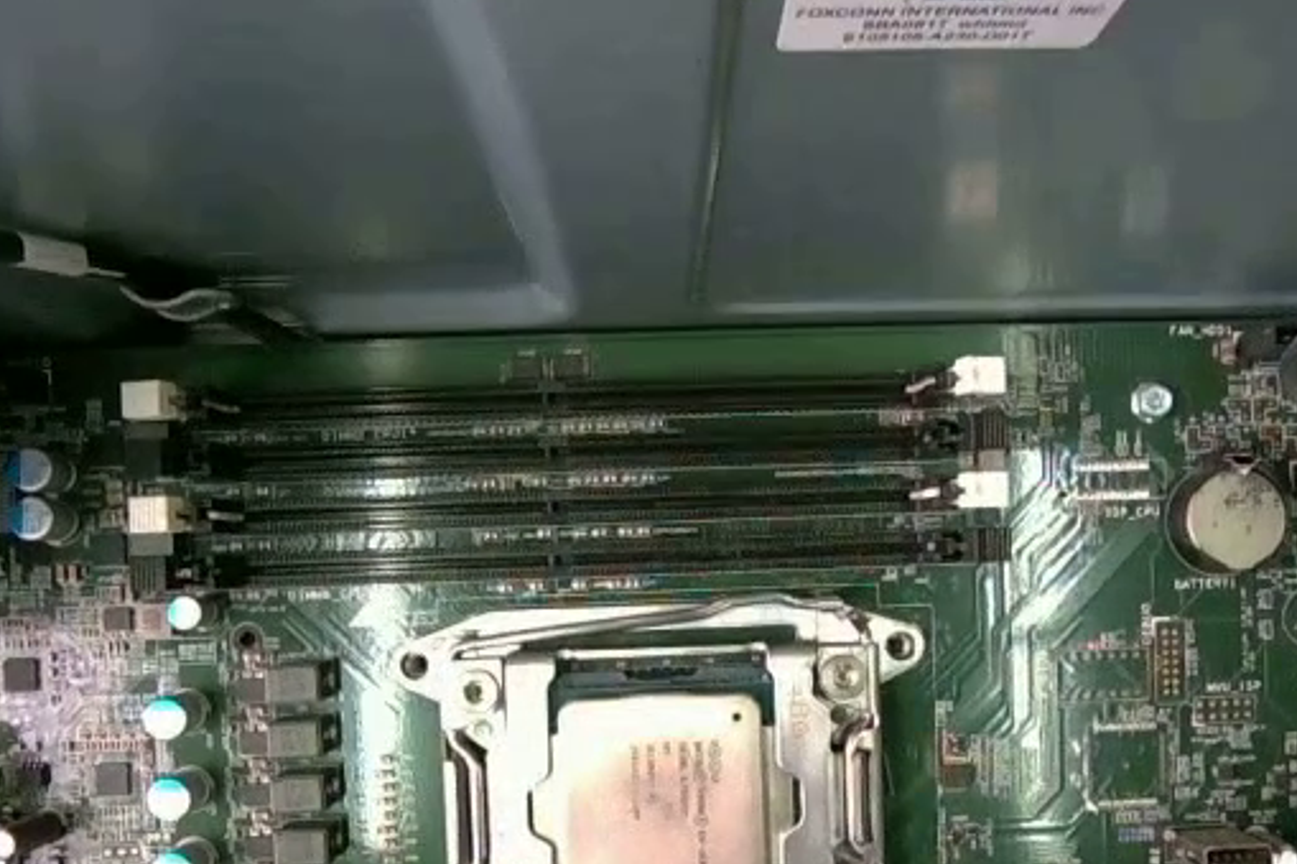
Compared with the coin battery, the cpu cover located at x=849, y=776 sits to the left in the photo.
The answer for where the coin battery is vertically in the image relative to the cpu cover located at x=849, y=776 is up.
